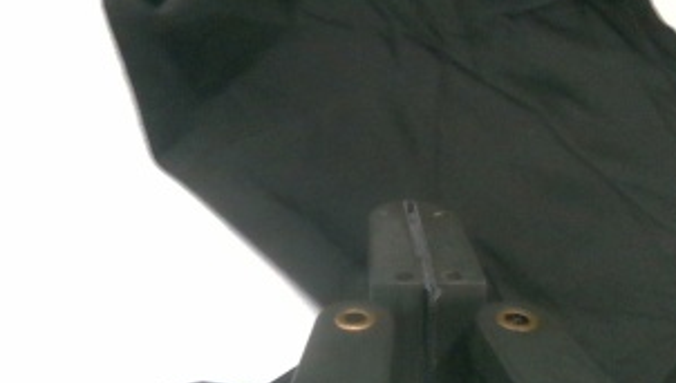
Can you tell how far the spot at (480,296) is from the camera?
=> It's roughly 7.5 centimetres from the lens.
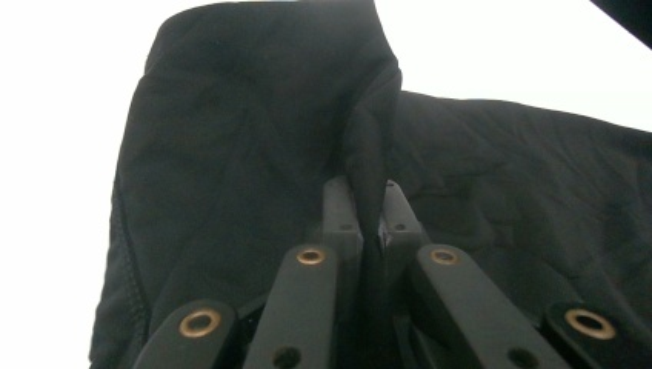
Can you tell how far the spot at (46,335) is from the camera?
=> It's roughly 10.8 centimetres from the lens.
